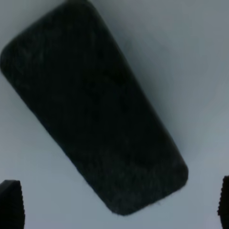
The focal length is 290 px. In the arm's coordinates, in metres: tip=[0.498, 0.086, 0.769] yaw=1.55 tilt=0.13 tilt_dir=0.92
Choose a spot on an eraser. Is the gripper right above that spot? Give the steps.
Eraser: at (93, 105)
Spot straight below the gripper: (115, 150)
Offset right in the picture ≈ -0.010 m
Offset up in the picture ≈ 0.025 m
Picture right, in the arm's axes = (cos(yaw), sin(yaw)) = (cos(1.55), sin(1.55)) = (0.021, 1.000)
Picture up, in the arm's axes = (-sin(yaw), cos(yaw)) = (-1.000, 0.021)
Move = offset right × picture right + offset up × picture up = -0.010 × (0.021, 1.000) + 0.025 × (-1.000, 0.021) = (-0.025, -0.009) m
Target = tip + move = (0.498, 0.086) + (-0.025, -0.009) = (0.473, 0.077) m
Length of the move = √((-0.025)² + (-0.009)²) = 0.027 m
Lined up (within 0.02 m)? 0.027 ≥ 0.02, so no
